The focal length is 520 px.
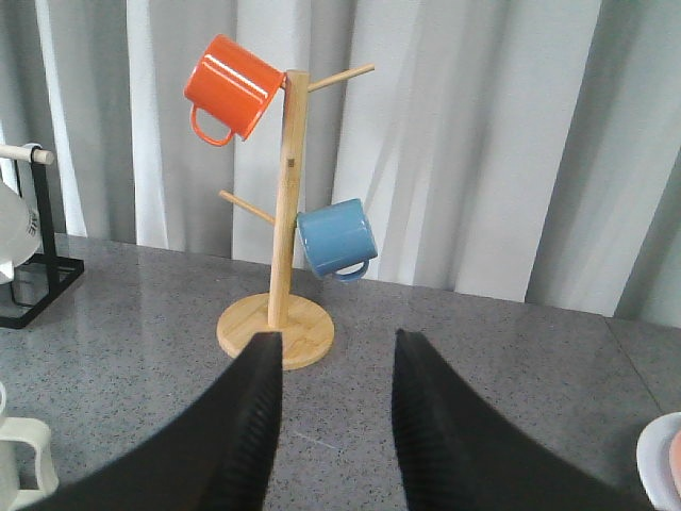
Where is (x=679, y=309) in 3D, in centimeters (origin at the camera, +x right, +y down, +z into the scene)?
(46.3, 8.9, 71.5)

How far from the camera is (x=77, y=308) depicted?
0.603 metres

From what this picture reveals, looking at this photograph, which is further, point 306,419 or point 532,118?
point 532,118

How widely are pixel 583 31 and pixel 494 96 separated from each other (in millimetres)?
109

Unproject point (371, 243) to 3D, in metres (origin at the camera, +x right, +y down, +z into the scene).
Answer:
(0.036, 0.000, 0.536)

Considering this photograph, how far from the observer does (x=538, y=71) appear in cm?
58.5

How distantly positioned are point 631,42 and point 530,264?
283 millimetres

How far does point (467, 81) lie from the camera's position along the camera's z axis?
617 mm

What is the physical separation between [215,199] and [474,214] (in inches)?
13.93

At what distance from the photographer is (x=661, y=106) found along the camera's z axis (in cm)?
57.9

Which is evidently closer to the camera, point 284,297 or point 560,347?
point 284,297

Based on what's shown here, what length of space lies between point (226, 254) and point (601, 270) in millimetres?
513

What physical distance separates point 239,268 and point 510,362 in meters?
0.367

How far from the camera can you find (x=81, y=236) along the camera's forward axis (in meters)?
0.752

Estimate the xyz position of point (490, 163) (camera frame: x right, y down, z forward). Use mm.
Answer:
(188, -98, 645)

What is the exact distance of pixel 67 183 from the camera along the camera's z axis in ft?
2.359

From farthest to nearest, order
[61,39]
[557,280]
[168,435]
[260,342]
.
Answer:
[557,280], [61,39], [260,342], [168,435]

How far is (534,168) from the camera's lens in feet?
2.081

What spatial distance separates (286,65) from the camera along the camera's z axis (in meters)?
0.603

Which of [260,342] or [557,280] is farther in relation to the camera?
[557,280]

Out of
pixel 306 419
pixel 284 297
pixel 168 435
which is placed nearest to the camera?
pixel 168 435

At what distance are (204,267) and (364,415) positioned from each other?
1.055ft

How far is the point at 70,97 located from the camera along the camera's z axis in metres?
0.661
